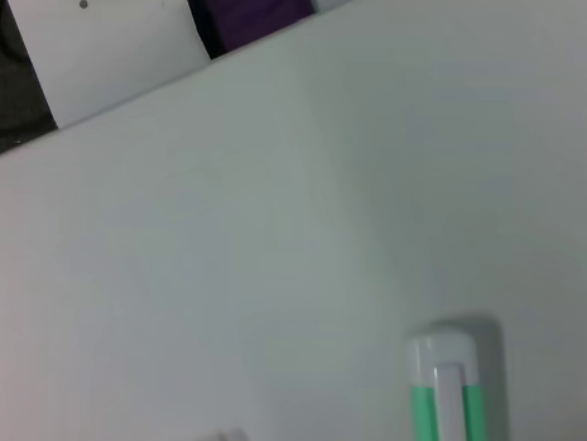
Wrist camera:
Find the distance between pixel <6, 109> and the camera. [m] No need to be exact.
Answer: 1.11 metres
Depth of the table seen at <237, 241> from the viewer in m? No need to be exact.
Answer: 0.20 metres
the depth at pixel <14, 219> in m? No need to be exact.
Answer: 0.21 metres
